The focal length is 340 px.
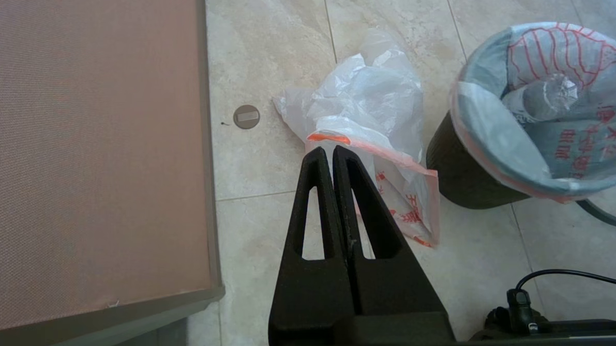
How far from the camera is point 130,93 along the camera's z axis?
0.412 meters

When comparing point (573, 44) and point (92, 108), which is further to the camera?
point (573, 44)

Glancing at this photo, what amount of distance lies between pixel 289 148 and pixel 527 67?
434 mm

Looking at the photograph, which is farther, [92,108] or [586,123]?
[586,123]

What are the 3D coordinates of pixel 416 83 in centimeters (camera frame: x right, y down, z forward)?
(17.7, -14.6, 55.2)

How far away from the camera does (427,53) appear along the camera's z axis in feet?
2.637

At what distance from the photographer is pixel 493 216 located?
688mm

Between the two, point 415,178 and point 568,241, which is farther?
point 568,241

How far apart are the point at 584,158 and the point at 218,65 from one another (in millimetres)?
694

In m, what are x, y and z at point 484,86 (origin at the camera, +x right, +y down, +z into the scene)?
(0.248, -0.122, 0.475)

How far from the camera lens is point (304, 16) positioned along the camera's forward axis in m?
0.823

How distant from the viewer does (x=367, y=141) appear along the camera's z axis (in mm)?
431

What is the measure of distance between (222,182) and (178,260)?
22.4 cm

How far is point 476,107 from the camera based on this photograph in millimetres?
452

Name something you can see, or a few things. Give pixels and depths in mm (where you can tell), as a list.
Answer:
- spare bag (369, 112)
- bin (462, 175): 558 mm

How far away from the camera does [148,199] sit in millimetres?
422

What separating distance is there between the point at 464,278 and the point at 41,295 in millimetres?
654

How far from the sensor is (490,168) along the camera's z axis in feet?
1.468
